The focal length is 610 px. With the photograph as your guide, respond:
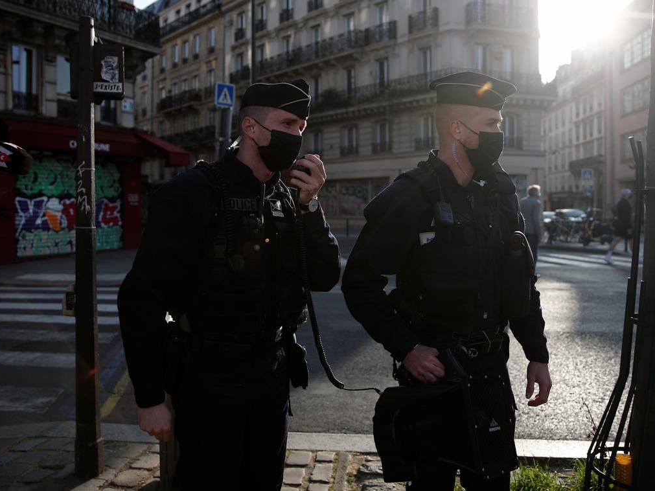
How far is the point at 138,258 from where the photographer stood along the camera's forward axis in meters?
2.12

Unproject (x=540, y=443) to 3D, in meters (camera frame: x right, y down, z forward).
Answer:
(1.32, 1.23, 3.76)

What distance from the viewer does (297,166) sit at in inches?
93.2

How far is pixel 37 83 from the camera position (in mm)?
17414

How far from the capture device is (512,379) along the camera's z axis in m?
5.25

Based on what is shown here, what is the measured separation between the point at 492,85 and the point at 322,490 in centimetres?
217

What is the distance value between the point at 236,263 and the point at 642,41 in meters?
41.4

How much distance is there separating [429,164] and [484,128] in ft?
0.85

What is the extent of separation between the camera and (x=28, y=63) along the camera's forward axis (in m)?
17.3

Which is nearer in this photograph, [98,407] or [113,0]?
[98,407]

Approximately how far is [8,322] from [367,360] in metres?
5.23

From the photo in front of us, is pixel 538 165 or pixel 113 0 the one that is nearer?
pixel 113 0

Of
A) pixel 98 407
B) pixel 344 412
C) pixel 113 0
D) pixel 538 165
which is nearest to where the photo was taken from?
pixel 98 407

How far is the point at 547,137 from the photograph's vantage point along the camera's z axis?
75846 millimetres

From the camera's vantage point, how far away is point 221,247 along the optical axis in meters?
2.19

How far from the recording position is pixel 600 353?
6.09 metres

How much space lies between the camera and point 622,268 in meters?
13.9

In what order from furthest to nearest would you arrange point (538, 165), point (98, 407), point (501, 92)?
point (538, 165), point (98, 407), point (501, 92)

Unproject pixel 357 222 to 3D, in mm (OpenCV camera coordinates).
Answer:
(1769, -1358, 36210)

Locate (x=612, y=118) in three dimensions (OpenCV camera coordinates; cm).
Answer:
(2057, -914, 4366)

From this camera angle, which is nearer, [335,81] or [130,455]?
[130,455]

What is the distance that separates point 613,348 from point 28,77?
54.7 feet

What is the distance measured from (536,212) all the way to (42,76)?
1390 centimetres
